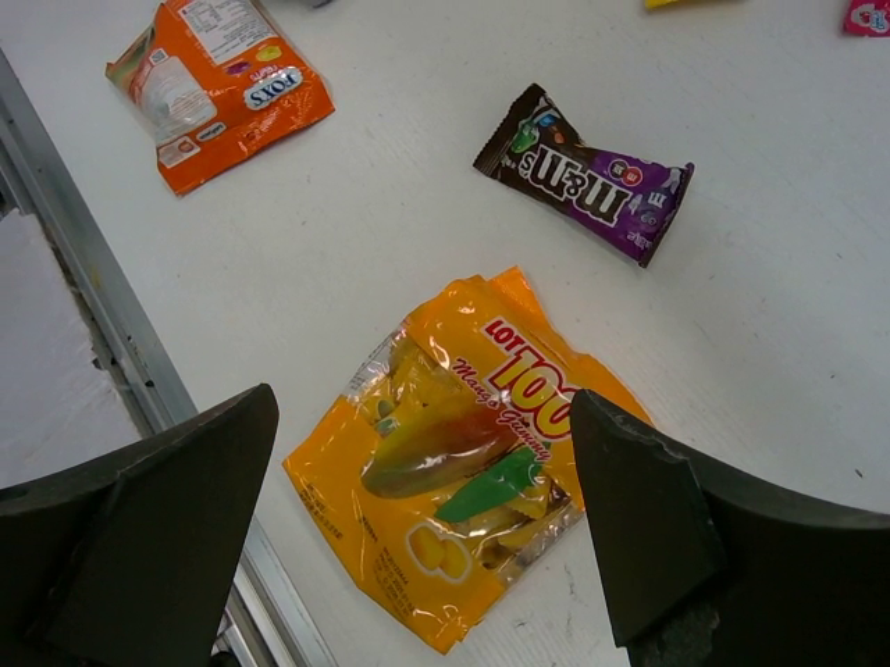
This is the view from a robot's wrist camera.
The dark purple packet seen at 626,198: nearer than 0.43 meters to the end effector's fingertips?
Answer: Yes
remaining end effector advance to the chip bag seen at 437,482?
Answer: About 0.034 meters
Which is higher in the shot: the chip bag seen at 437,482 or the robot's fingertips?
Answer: The robot's fingertips
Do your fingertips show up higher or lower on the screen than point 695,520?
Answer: Higher
